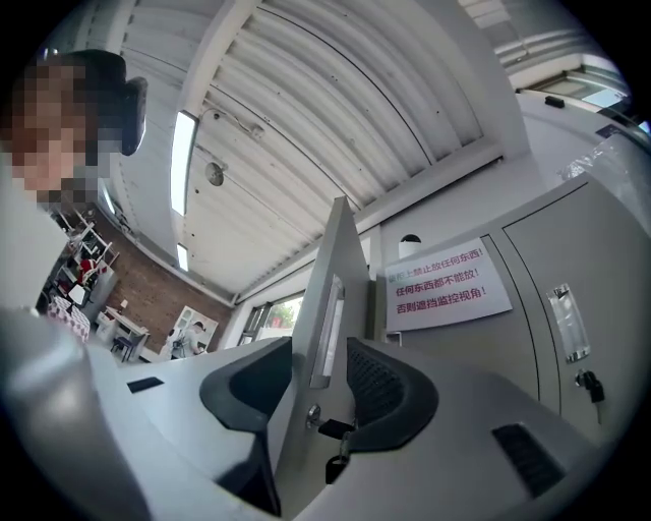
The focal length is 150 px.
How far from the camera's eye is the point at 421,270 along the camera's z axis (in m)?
0.28

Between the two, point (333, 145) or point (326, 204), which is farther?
point (326, 204)

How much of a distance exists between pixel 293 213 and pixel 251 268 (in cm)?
162.9

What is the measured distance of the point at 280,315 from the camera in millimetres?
2513

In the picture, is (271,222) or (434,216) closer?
(434,216)

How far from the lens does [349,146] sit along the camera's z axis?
99.8 centimetres

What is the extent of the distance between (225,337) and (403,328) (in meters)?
4.38

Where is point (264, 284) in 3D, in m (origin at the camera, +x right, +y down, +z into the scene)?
(-1.056, 0.413, 2.684)

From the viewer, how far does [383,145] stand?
93.4 cm

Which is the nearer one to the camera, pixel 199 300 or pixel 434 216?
pixel 434 216

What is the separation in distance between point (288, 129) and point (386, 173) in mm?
849

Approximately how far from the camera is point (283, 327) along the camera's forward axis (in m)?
2.24

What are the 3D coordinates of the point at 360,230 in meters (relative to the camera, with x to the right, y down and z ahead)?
(0.339, -0.283, 1.353)

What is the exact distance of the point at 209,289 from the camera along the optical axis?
3575mm

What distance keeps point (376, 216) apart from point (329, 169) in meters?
0.56

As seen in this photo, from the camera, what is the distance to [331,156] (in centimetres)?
108.5

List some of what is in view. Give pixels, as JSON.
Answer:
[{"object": "small key", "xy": [335, 432]}]

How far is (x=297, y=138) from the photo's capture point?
3.315 ft
